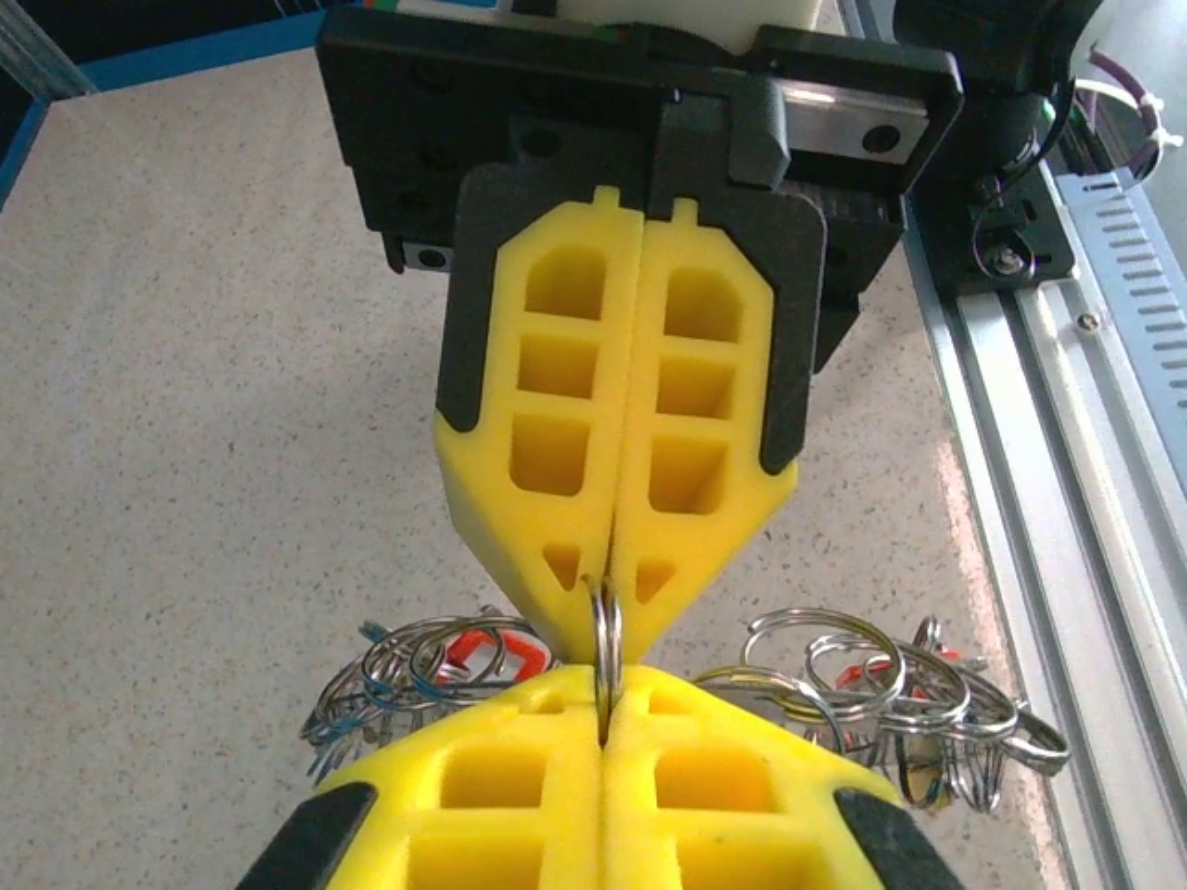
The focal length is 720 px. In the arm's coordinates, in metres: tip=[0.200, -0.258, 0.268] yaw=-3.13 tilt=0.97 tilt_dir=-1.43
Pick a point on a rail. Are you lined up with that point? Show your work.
Rail: at (1058, 466)
Spot straight below the gripper: (721, 792)
Error right in the picture ~ 0.173 m
Error up in the picture ~ 0.141 m
Picture right, in the arm's axes = (cos(yaw), sin(yaw)) = (cos(-3.13), sin(-3.13)) = (-1.000, -0.012)
Picture up, in the arm's axes = (-sin(yaw), cos(yaw)) = (0.012, -1.000)
Move = error right * picture right + error up * picture up = 0.173 * (-1.000, -0.012) + 0.141 * (0.012, -1.000) = (-0.171, -0.143) m
New position = tip + move = (0.200, -0.258) + (-0.171, -0.143) = (0.029, -0.401) m
Length of the move = sqrt((-0.171)**2 + (-0.143)**2) = 0.223 m
Lined up (within 0.02 m)? 0.223 >= 0.02, so no
